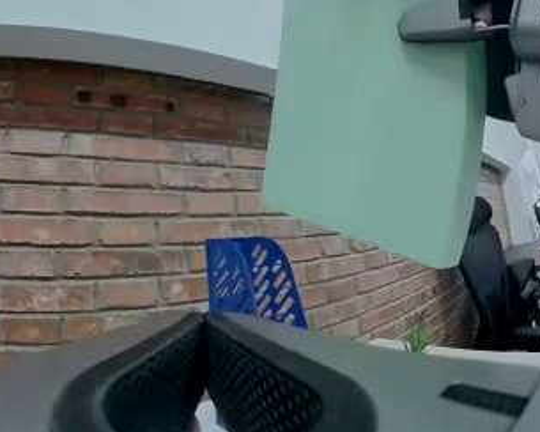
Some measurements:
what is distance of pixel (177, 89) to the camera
54.8cm
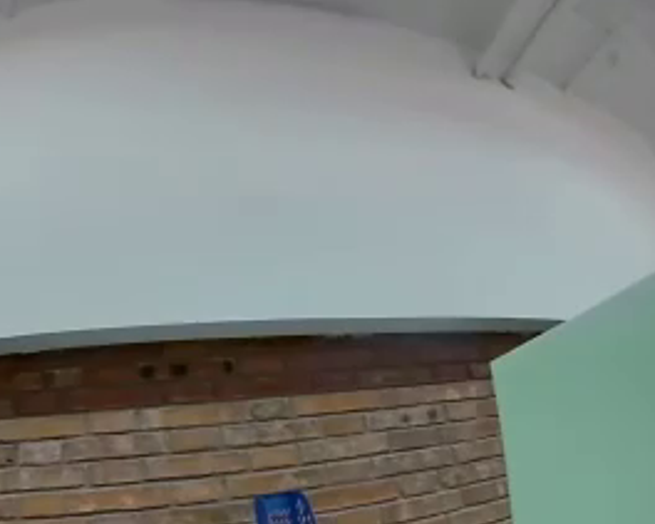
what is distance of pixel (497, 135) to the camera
155.4cm
